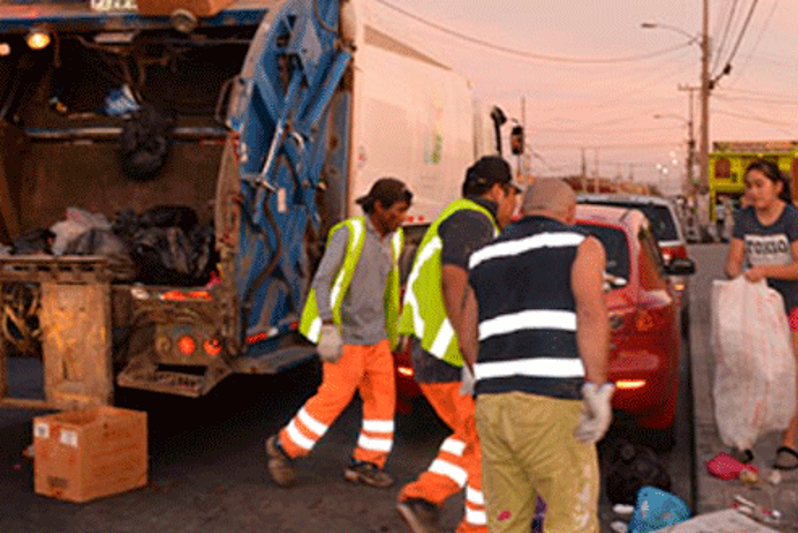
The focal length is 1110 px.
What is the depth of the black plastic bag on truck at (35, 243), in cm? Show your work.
Opposite edges: (10, 244), (51, 243)
Physical size ≈ 27.3 cm
Size in the image = √((51 - 10)² + (244 - 243)²) = 41 px
Depth = focal length × physical size / size in the image = 1110 × 27.3 / 41 = 739.1 cm
